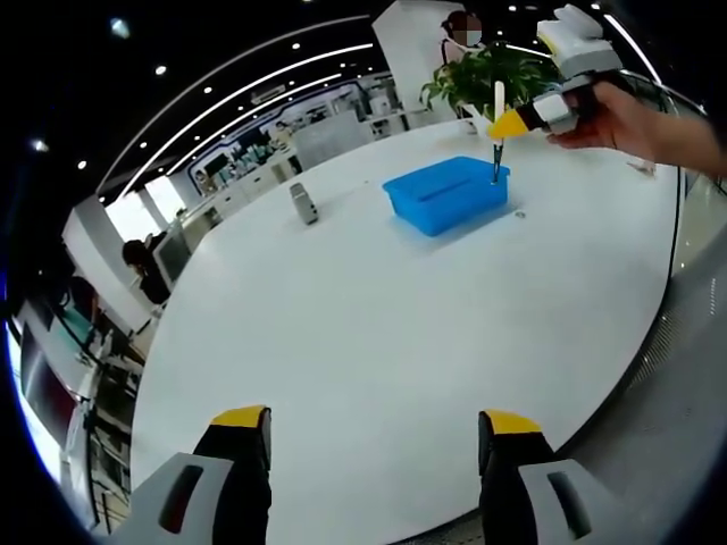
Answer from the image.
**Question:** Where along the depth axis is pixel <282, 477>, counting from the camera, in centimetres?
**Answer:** Approximately 15.1cm

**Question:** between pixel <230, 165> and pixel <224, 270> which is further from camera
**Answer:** Pixel <230, 165>

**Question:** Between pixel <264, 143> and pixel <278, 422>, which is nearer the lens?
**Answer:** Pixel <278, 422>

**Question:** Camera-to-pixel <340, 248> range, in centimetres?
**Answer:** Approximately 35.9cm

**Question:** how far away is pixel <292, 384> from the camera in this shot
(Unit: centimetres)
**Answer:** Approximately 21.8cm

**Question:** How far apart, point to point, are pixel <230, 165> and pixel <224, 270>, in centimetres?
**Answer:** Approximately 540.9cm

